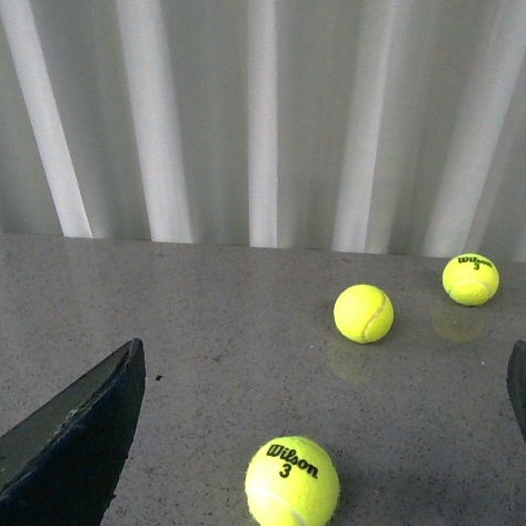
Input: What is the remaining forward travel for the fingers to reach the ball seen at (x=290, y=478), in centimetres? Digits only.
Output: 11.0
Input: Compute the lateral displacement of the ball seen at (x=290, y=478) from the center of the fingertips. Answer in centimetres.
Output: left by 0.3
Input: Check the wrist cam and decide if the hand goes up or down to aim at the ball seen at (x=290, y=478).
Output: down
